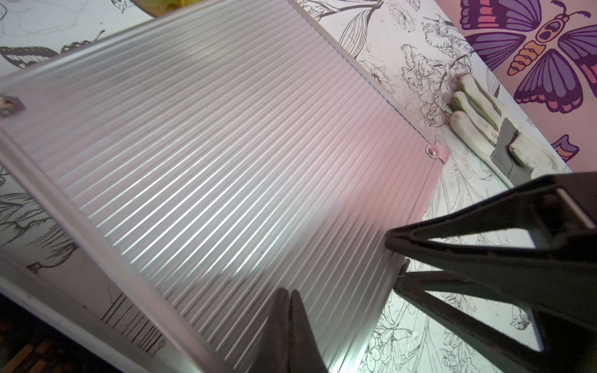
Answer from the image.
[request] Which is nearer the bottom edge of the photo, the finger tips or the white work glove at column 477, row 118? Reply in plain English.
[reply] The finger tips are closer to the bottom edge than the white work glove at column 477, row 118.
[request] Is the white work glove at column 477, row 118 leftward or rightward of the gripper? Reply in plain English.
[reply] Looks like right.
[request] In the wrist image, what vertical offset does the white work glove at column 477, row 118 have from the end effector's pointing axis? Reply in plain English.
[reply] Offset is 1.1 inches up.
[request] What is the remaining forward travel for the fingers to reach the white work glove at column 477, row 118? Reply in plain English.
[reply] That'd be 10.2 inches.
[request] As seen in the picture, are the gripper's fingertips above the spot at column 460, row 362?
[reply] Yes.
